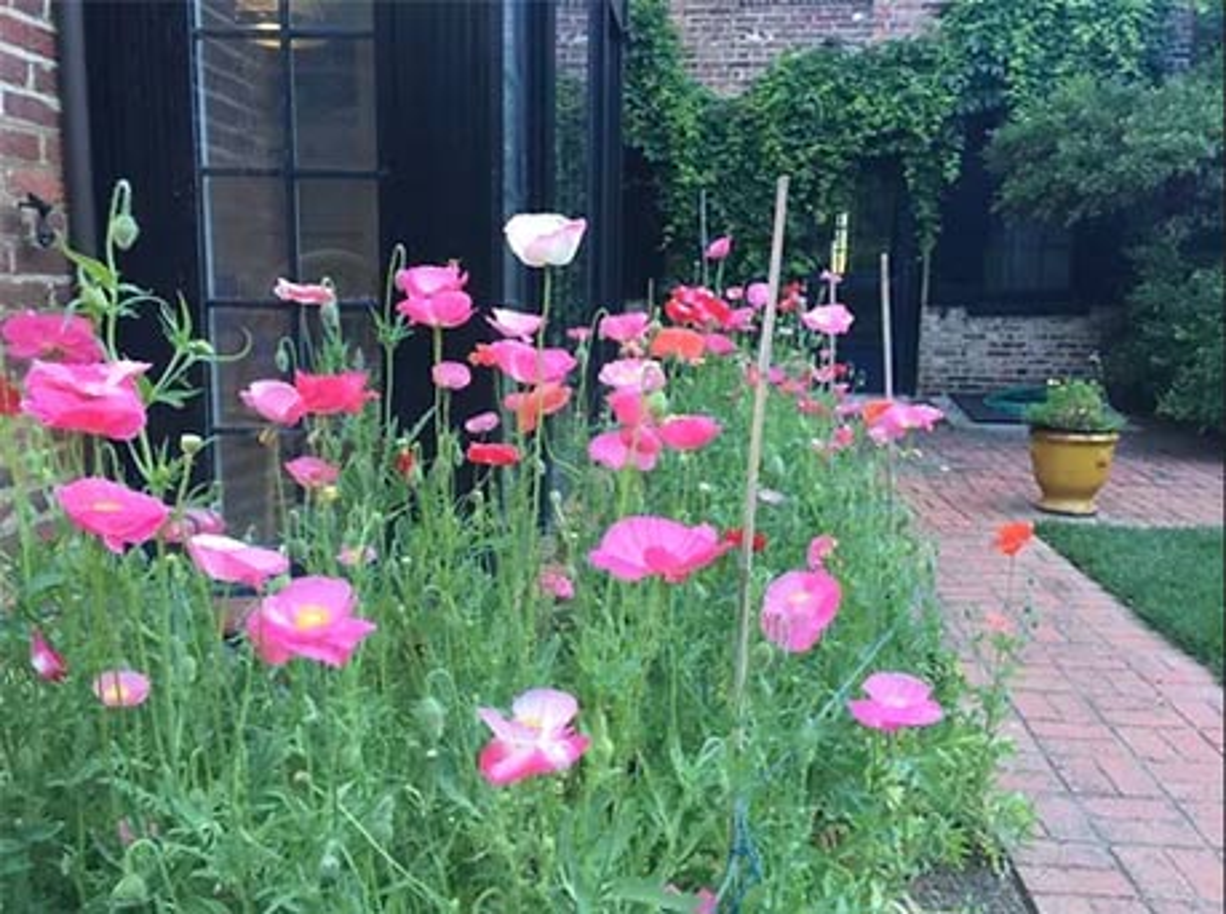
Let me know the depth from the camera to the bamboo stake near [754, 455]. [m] Looks like 2.43 m.
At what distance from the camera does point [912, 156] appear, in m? Roughly 3.00 m.
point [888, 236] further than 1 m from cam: Yes.
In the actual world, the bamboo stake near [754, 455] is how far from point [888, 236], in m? The distance is about 0.70 m.
